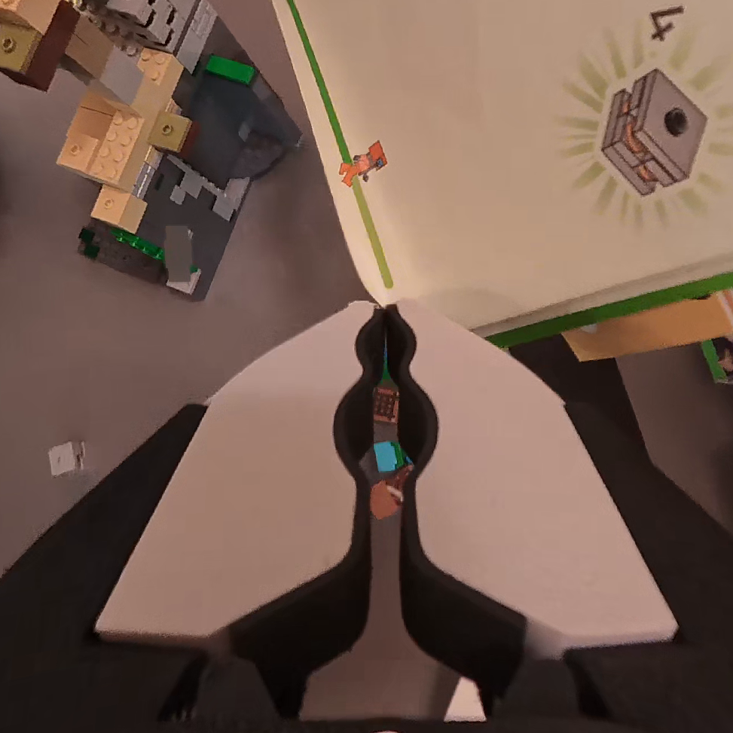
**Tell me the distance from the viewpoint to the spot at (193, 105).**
0.298 m.

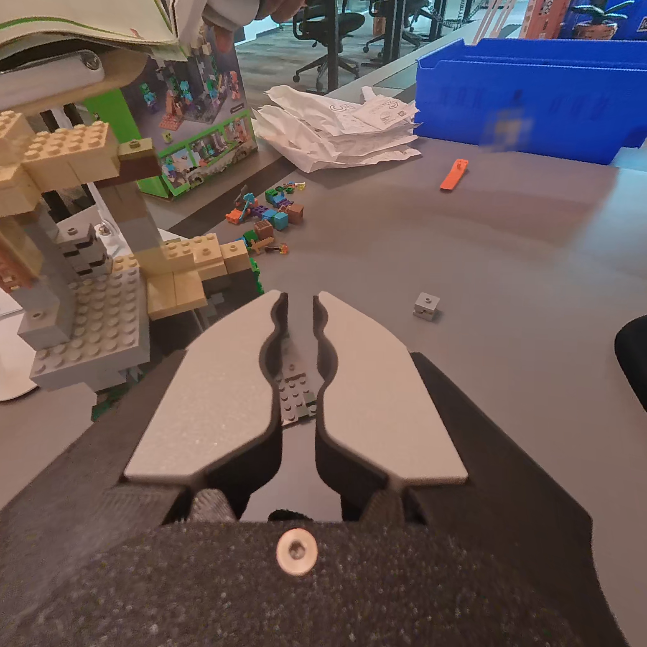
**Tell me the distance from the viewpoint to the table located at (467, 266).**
0.332 m.

